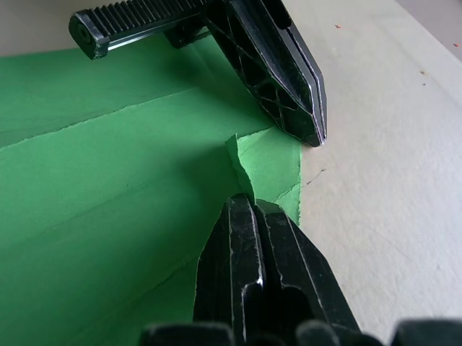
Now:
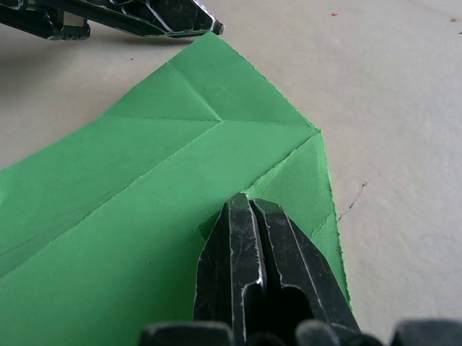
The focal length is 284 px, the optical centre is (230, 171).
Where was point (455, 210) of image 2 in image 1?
[382, 211]
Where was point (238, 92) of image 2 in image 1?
hidden
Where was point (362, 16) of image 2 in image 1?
[359, 38]
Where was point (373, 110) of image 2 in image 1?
[346, 116]
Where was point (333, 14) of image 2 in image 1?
[336, 26]
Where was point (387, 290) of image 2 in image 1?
hidden
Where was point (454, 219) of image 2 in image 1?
[379, 217]
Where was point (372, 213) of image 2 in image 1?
[322, 193]
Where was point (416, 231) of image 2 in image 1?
[350, 217]
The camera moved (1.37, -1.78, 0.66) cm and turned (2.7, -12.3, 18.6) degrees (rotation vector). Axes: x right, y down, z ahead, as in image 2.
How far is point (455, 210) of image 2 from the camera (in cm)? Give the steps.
Match in image 1: (382, 211)
Lens distortion: too large to triangulate
Depth ~ 10.0 cm
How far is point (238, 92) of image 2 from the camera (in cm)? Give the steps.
Match in image 1: hidden, so can't triangulate
Depth ~ 14.1 cm
